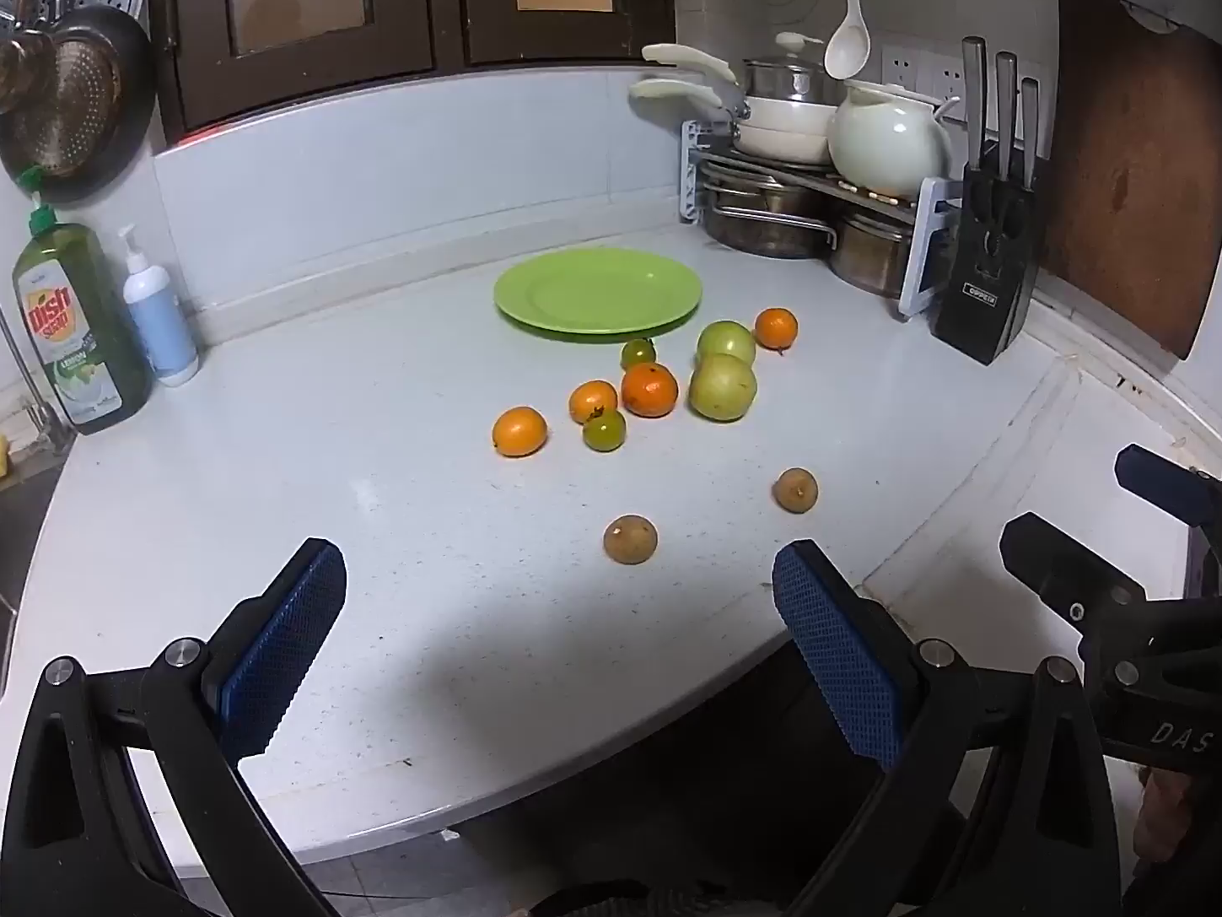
Coming at the small round brown fruit at pixel column 628, row 540 from the side opposite the white plastic spoon at pixel column 848, row 49: is that the right or left in the camera image?
Options: left | right
left
If they were exactly equal in size, which would fill less of the frame: the small round brown fruit at pixel column 628, row 540 or the white plastic spoon at pixel column 848, row 49?
Options: the small round brown fruit | the white plastic spoon
the white plastic spoon
Name the side of the orange fruit at pixel column 647, row 384 where the white plastic spoon at pixel column 848, row 49 isn't, right or left.
Options: right | left
left
Viewed upside down, would the small round brown fruit at pixel column 628, row 540 look lower in the photo than the orange fruit at pixel column 647, row 384?
Options: yes | no
no
If this were one lens of a stereo pair, which would show the smaller disparity between left and right images: the small round brown fruit at pixel column 628, row 540 or the white plastic spoon at pixel column 848, row 49?
Options: the small round brown fruit | the white plastic spoon
the white plastic spoon
